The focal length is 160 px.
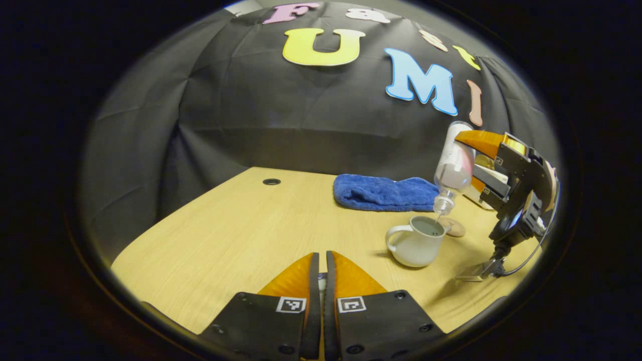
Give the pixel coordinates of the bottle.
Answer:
(453, 165)

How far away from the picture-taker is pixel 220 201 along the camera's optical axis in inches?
13.30

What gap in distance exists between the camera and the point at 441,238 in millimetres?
174

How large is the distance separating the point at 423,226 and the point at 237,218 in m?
0.345

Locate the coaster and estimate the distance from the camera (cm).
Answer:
(453, 228), 28.2 cm

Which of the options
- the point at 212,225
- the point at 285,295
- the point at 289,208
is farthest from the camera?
the point at 289,208

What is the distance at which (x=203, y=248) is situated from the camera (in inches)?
7.19

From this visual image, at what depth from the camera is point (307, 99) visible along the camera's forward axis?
1.668 ft

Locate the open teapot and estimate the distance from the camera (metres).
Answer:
[417, 244], 0.184 metres

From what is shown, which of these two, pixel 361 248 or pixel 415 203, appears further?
pixel 415 203

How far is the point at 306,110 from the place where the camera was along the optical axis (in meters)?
0.525

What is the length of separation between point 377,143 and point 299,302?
2.015 ft

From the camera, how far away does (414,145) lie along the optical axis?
22.31 inches

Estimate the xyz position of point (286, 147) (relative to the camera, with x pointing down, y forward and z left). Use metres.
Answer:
(-0.161, 0.584, 0.131)

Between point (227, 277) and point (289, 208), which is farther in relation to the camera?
point (289, 208)

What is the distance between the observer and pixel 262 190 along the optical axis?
43.4 centimetres

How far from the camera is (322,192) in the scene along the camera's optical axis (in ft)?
1.525

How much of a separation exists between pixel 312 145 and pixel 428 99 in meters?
0.565

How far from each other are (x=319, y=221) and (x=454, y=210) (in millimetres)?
446

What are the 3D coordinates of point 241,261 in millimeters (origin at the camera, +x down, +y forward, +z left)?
(124, 183, 113)
